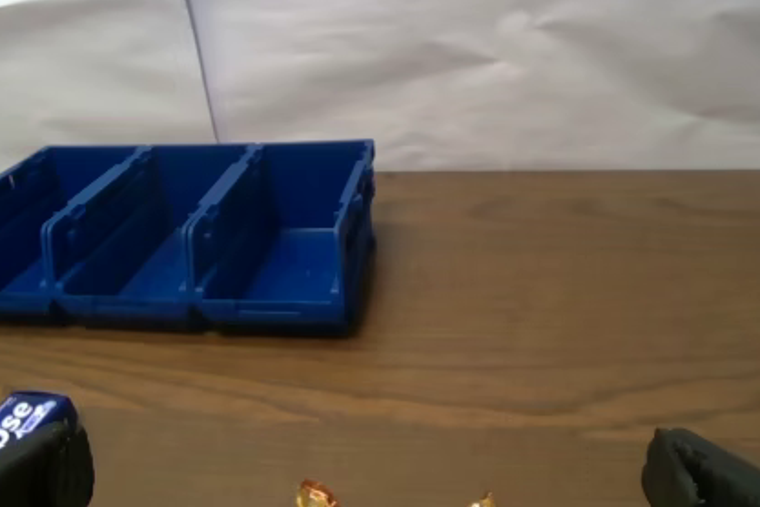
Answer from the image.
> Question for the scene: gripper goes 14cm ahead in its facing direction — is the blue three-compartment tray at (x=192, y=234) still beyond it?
Yes
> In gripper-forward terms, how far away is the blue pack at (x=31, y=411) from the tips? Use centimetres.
About 16cm
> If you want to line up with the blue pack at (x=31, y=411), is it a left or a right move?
Left
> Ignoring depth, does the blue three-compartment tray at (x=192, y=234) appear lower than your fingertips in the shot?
No
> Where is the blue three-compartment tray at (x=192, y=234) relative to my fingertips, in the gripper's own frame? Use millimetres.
Left 117mm, then down 94mm, then forward 251mm
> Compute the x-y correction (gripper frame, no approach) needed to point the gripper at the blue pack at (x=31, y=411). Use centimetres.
Left 19cm, then down 15cm
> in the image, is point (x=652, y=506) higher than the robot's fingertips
No
